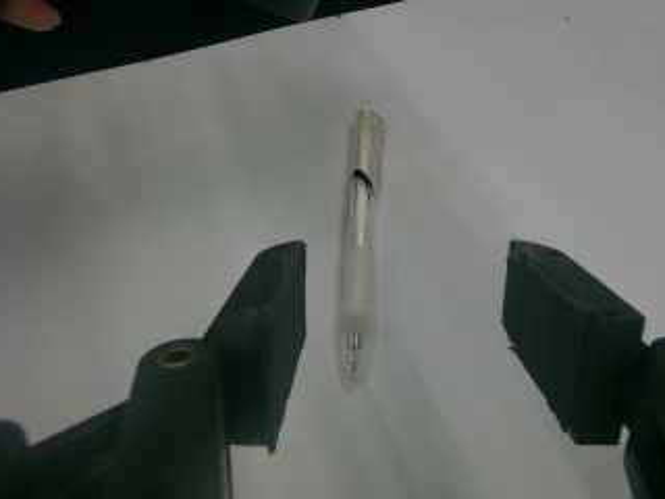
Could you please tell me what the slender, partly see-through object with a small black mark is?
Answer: It is a pen with a clip and a pale grip.
How far does the camera sit from the spot at pixel column 352, row 273? Tell me briefly.
Answer: 19.1 cm, roughly.
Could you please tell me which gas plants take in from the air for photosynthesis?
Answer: Carbon dioxide
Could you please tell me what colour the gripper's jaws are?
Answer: The gripper's jaws are dark green.
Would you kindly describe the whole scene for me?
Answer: A pen lies on a plain, pale surface, pointing roughly toward the camera. Two gripper jaws reach in from the lower left and lower right, one on each side of it. The area beyond the surface's edge at the top left is dark, with what looks like a fingertip in the corner.
